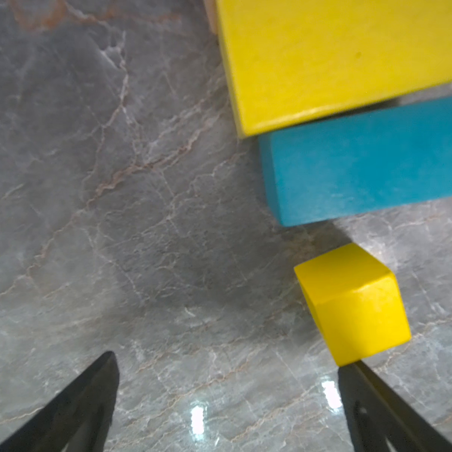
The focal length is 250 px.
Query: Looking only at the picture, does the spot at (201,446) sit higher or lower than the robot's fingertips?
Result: In the picture, the spot at (201,446) appears lower than the robot's fingertips.
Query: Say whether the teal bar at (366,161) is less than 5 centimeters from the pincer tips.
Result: No.
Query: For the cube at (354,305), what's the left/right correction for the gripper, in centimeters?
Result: Something like 3.9 centimeters to the right.
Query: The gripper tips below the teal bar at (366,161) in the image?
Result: Yes.
